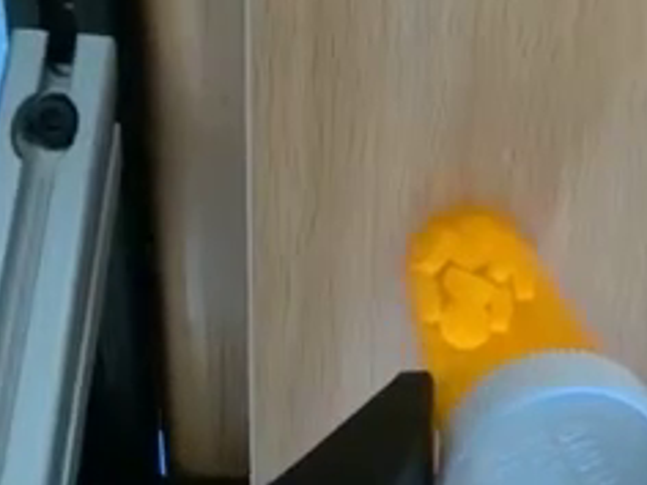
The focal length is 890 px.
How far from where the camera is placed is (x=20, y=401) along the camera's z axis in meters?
0.154

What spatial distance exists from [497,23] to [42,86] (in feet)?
0.295

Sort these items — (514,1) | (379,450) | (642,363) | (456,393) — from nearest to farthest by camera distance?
(379,450)
(456,393)
(514,1)
(642,363)

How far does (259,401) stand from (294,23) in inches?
2.61

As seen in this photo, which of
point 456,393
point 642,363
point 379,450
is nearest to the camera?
point 379,450

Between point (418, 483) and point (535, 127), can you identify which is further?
point (535, 127)

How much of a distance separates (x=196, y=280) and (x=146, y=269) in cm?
1.1

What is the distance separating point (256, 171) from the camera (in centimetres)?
14.2

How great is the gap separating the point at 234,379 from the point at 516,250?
103mm

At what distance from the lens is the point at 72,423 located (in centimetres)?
16.2

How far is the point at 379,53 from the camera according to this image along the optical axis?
0.134m

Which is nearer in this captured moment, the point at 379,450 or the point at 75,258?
the point at 379,450

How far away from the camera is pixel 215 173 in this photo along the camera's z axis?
0.195 metres

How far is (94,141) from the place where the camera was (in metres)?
0.173

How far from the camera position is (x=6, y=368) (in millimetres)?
157

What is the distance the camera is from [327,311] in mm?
152

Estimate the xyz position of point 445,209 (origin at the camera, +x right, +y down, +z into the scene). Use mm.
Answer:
(20, -5, 143)

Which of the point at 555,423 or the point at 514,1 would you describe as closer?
the point at 555,423

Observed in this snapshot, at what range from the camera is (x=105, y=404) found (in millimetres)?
211

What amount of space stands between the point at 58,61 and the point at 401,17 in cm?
7.9

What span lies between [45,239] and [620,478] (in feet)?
0.371

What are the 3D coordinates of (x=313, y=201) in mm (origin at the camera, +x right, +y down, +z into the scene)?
(-1, -7, 144)

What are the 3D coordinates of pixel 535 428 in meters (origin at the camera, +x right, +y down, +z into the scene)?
(0.021, 0.019, 0.086)
